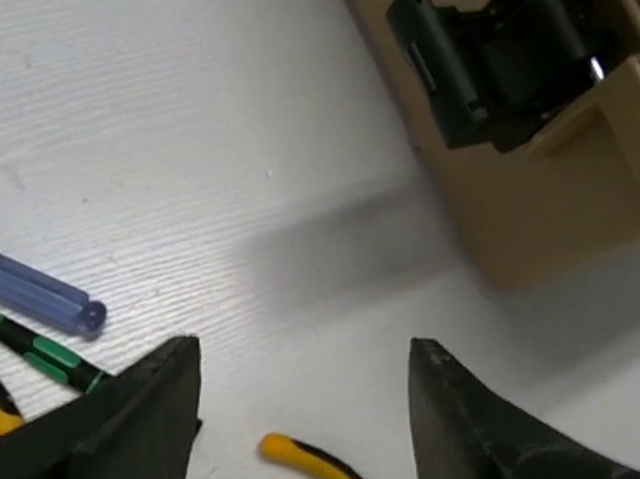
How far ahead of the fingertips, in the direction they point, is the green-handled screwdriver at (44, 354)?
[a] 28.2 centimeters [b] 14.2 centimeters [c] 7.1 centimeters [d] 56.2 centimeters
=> [c]
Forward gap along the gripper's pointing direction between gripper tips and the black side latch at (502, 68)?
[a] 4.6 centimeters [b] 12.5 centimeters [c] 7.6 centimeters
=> [b]
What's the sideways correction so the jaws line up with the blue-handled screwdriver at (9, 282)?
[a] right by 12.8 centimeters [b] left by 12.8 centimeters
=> [b]
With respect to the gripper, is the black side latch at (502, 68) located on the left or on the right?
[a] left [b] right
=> [b]
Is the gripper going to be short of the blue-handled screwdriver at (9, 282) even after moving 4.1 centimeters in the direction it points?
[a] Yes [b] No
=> [a]
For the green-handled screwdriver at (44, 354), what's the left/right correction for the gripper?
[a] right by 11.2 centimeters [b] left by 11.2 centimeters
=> [b]
